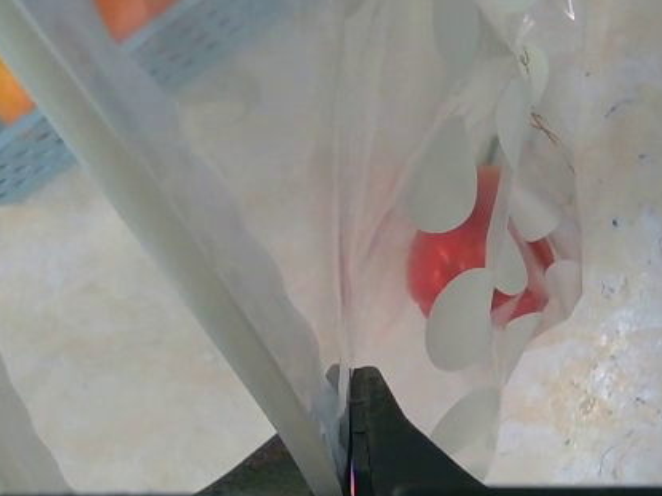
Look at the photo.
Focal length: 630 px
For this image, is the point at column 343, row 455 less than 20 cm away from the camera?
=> Yes
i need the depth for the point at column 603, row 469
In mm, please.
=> 319 mm.
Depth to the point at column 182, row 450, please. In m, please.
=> Its depth is about 0.372 m.
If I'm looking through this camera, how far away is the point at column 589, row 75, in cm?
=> It's roughly 31.2 cm from the lens.
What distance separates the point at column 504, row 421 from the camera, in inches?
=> It's about 12.9 in away.
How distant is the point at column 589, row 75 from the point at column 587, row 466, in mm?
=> Around 204 mm.
